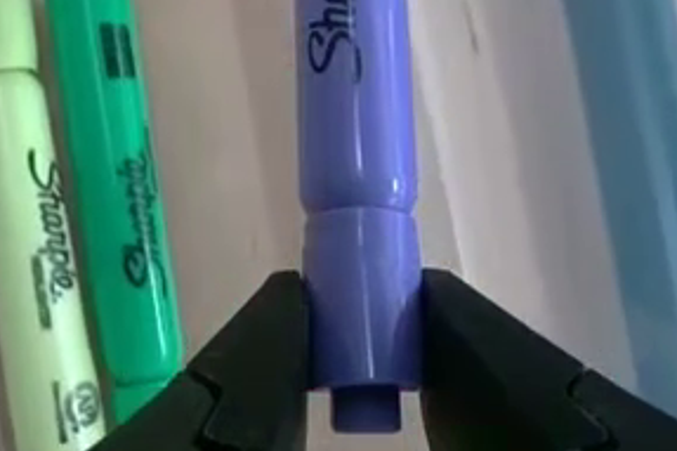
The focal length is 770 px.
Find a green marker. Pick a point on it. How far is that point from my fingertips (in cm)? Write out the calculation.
Where the fingertips would meet: pixel (371, 303), depth ≈ 10.9 cm
Green marker: pixel (116, 194), depth ≈ 15.5 cm
Ahead = object depth - fingertip depth = 15.5 - 10.9 = 4.6 cm
Right of the fingertips ≈ -4.7 cm
Down from the fingertips ≈ -1.4 cm
Total distance = sqrt(ahead^2 + right^2 + down^2) = sqrt(4.6^2 + (-4.7)^2 + (-1.4)^2) = 6.7 cm
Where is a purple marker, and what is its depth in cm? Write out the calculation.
Location: (357, 27)
Edge pixels: (297, 91), (410, 86)
Span in pixels = sqrt((410 - 297)^2 + (91 - 86)^2) = 113 px
True span ≈ 1.6 cm
Distance = focal length * true span / span in pixels = 770 * 1.6 / 113 = 10.9 cm
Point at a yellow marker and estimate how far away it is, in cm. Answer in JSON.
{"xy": [29, 256], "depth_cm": 15.1}
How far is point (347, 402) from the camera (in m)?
0.095
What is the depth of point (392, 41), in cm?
10.6
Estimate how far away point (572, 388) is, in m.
0.070
